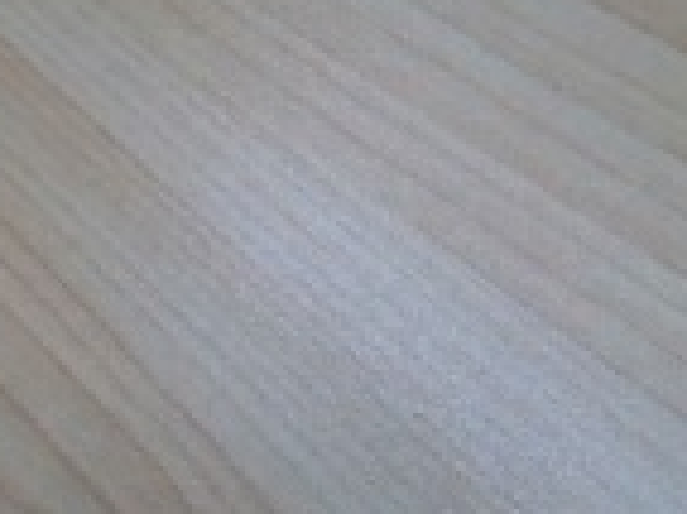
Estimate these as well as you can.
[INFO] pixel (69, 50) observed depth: 126 mm
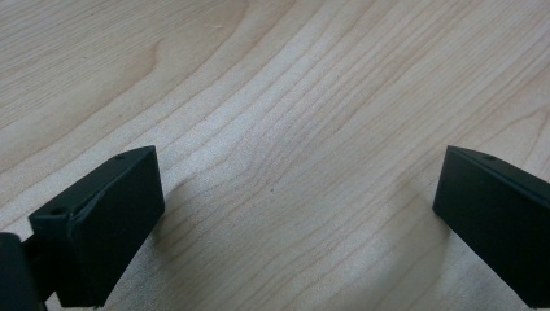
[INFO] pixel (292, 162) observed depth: 114 mm
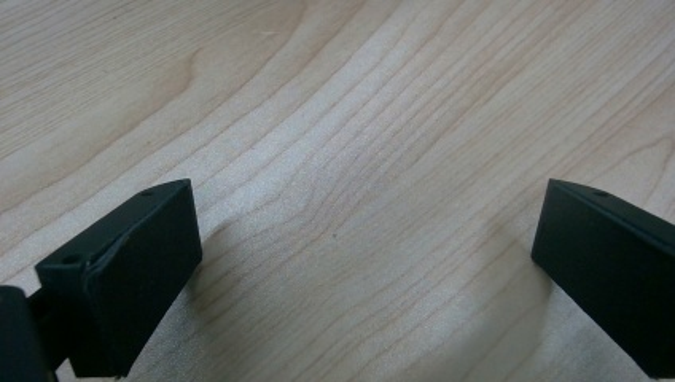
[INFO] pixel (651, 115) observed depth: 130 mm
